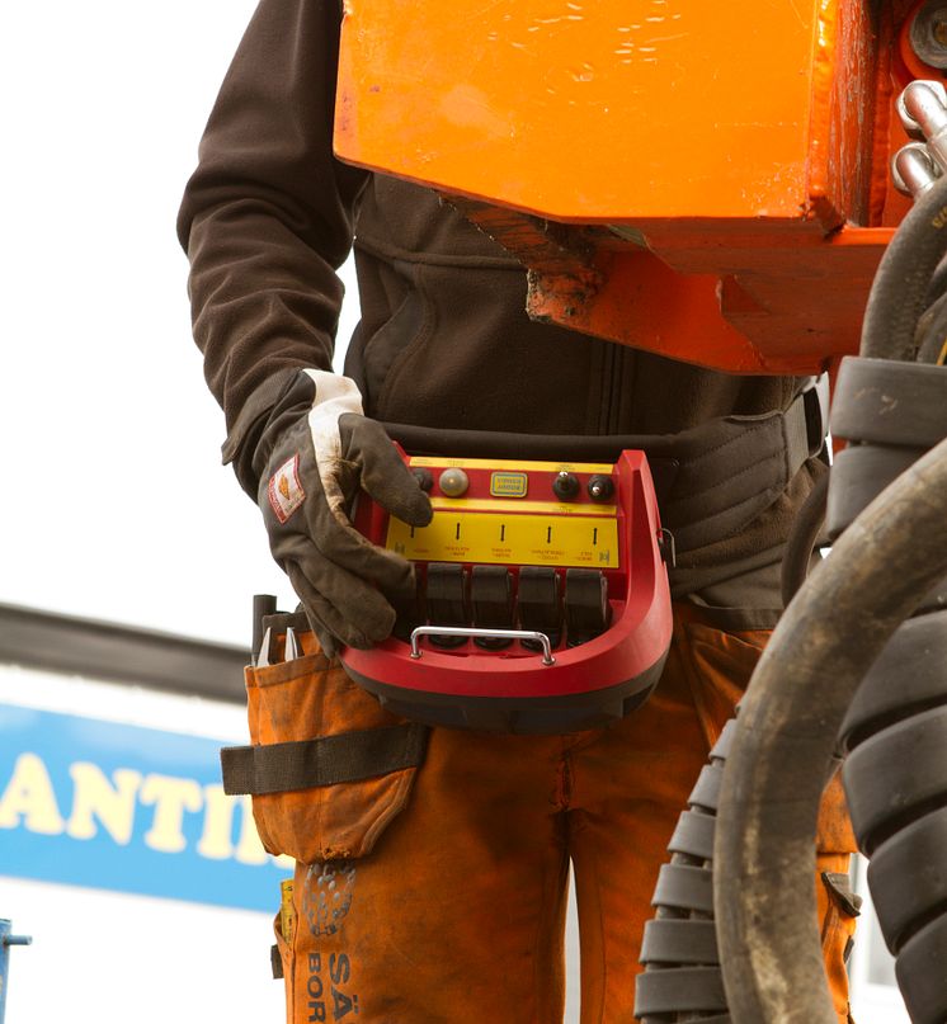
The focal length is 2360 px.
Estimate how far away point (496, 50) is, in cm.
155.8
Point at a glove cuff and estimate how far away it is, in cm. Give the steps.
Position in the image: (284, 414)
Opposite edges: (224, 462), (347, 377)
Apparent span = sqrt((347 - 224)**2 + (462 - 377)**2) = 150 px
True span ~ 12.6 cm
Depth = focal length * true span / apparent span = 2360 * 12.6 / 150 = 198.2 cm
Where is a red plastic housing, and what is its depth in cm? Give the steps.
Position in the image: (517, 666)
Opposite edges: (395, 709), (659, 527)
Apparent span = sqrt((659 - 395)**2 + (709 - 527)**2) = 321 px
True span ~ 25.1 cm
Depth = focal length * true span / apparent span = 2360 * 25.1 / 321 = 184.5 cm
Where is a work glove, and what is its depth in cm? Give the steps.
Position in the image: (321, 504)
Opposite edges: (306, 369), (362, 646)
Apparent span = sqrt((362 - 306)**2 + (646 - 369)**2) = 283 px
True span ~ 22.1 cm
Depth = focal length * true span / apparent span = 2360 * 22.1 / 283 = 184.3 cm
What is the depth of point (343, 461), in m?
1.85
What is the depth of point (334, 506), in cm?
182.1
